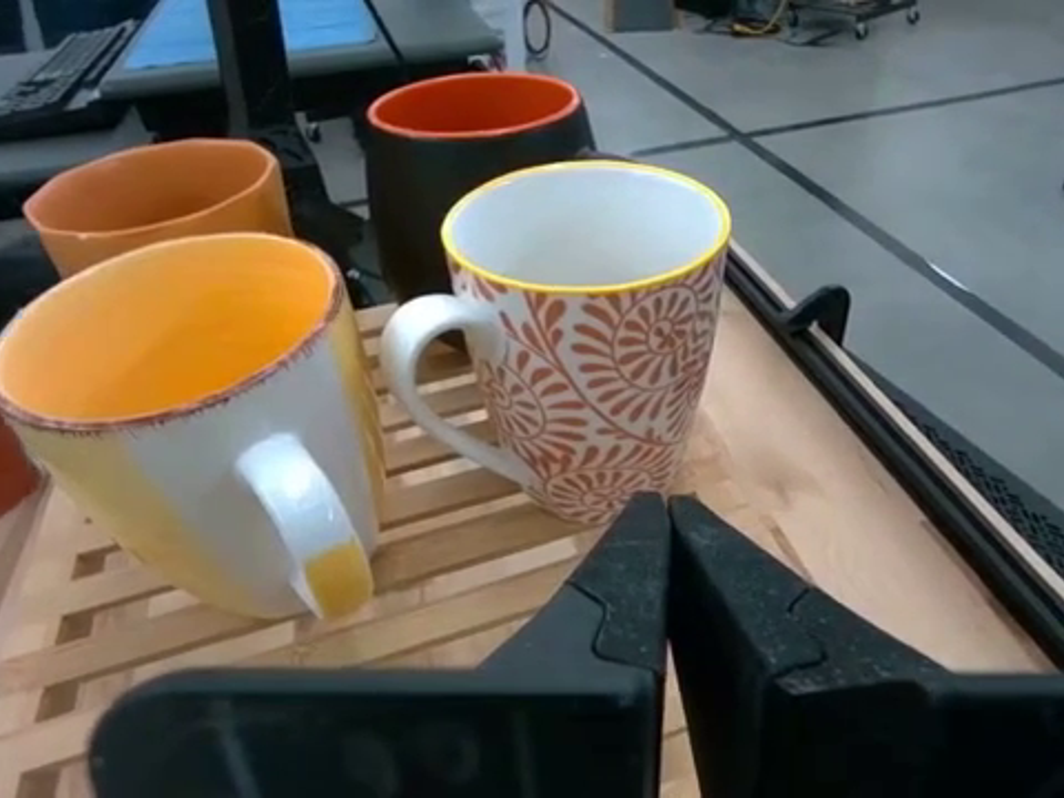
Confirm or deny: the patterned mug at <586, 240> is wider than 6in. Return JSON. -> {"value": false}
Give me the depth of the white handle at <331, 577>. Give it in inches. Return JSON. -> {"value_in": 6.7}
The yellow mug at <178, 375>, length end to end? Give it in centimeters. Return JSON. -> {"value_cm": 11.0}
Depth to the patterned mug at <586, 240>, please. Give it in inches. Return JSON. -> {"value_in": 9.8}
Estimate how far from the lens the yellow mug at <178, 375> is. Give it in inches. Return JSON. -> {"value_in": 8.8}
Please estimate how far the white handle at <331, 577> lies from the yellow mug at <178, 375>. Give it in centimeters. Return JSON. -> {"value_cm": 10.1}
